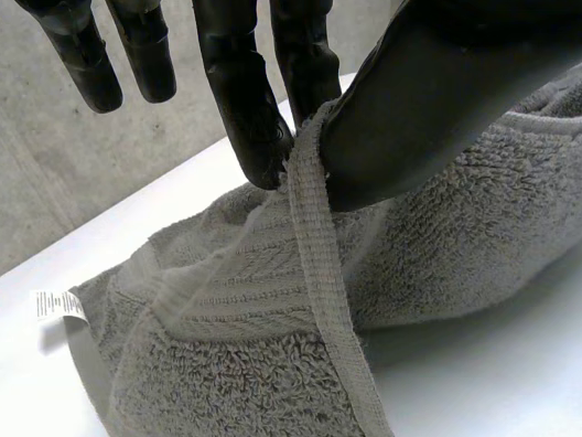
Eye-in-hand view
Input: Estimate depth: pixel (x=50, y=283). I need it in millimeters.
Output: ~507 mm
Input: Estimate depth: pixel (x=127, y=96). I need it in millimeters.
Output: ~710 mm
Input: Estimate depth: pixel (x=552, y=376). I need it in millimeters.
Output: ~221 mm
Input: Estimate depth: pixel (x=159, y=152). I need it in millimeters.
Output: ~756 mm
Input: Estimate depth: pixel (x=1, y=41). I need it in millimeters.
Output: ~578 mm
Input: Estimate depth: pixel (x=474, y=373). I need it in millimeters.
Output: ~235 mm
